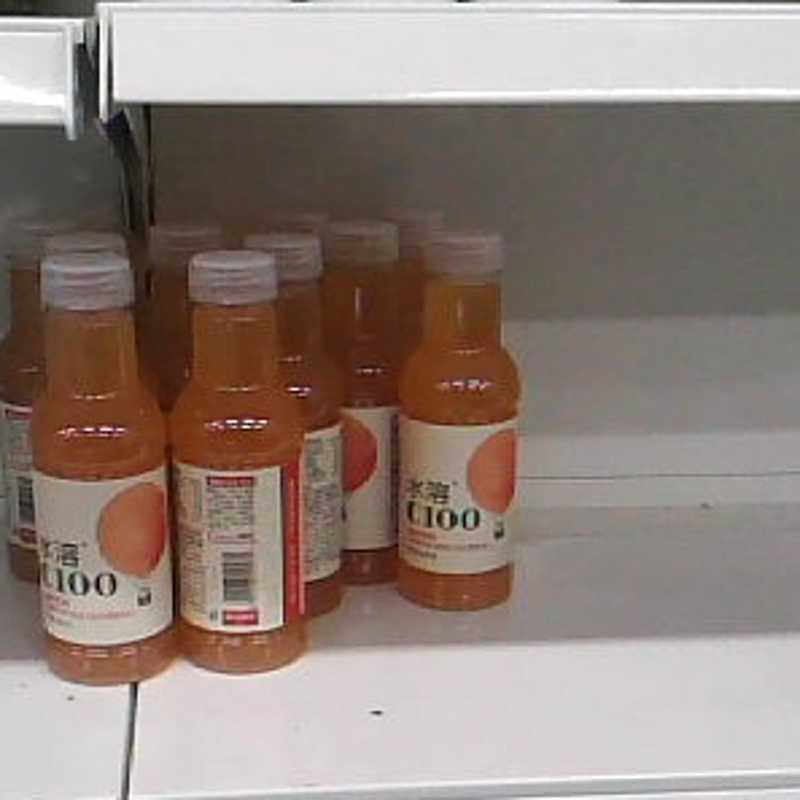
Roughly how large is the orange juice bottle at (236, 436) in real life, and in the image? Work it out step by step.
Actual size ≈ 19.9 cm
Edges: (234, 251), (240, 671)
Apparent size = √((240 - 234)² + (671 - 251)²) = 420 px
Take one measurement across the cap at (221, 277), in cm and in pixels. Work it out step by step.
Actual size ≈ 3.8 cm
Edges: (189, 277), (276, 277)
Apparent size = 276 - 189 = 87 px
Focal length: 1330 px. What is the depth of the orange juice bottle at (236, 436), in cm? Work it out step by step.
Distance from the camera = focal length · actual size / apparent size = 1330 · 19.9 / 420 = 63.0 cm
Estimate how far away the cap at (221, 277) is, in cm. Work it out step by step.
Distance from the camera = focal length · actual size / apparent size = 1330 · 3.8 / 87 = 58.1 cm
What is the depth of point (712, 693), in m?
0.639
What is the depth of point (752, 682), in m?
0.648
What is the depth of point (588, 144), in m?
0.800
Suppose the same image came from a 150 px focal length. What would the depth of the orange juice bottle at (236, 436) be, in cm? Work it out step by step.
Distance from the camera = focal length · actual size / apparent size = 150 · 19.9 / 420 = 7.1 cm
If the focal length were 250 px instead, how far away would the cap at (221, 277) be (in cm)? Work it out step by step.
Distance from the camera = focal length · actual size / apparent size = 250 · 3.8 / 87 = 10.9 cm
